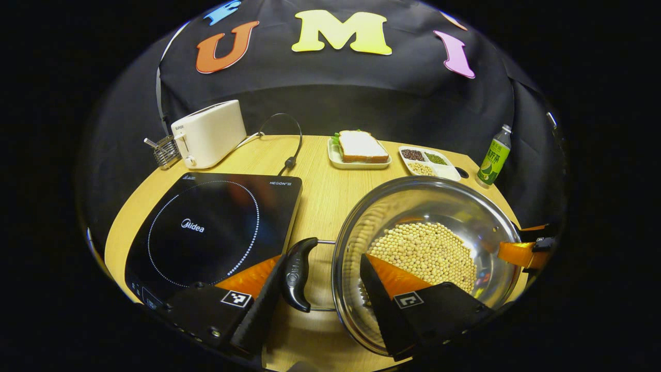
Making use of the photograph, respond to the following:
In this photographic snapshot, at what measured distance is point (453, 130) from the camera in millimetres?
498

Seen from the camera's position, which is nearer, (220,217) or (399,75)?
(220,217)

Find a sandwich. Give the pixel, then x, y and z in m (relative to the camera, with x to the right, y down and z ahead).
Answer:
(359,150), at (0.066, -0.093, 0.345)

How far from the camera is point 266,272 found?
103 millimetres

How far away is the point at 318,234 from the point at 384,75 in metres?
0.580

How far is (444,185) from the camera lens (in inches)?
7.63

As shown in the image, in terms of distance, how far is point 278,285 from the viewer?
9.7 cm

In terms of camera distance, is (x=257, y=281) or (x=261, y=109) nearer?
(x=257, y=281)

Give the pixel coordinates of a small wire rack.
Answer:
[166,152]

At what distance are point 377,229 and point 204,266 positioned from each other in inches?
8.11

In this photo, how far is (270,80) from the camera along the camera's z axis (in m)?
0.431

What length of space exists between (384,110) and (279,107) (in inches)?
14.64

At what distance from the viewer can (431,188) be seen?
196 mm

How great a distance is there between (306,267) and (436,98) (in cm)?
69.3

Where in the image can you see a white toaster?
(209, 133)

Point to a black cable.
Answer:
[290,163]

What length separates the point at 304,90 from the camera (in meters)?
0.465

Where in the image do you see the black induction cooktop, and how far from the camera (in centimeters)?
[206, 227], 15.8 centimeters

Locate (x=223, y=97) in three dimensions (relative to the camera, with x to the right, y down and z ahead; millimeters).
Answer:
(-408, -393, 446)

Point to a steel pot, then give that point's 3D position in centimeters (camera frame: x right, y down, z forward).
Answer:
(444,206), at (17.3, 3.2, 20.3)

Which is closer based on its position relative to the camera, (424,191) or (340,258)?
(340,258)

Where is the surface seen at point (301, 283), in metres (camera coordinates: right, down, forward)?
(-0.021, 0.082, 0.104)

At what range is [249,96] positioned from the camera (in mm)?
462
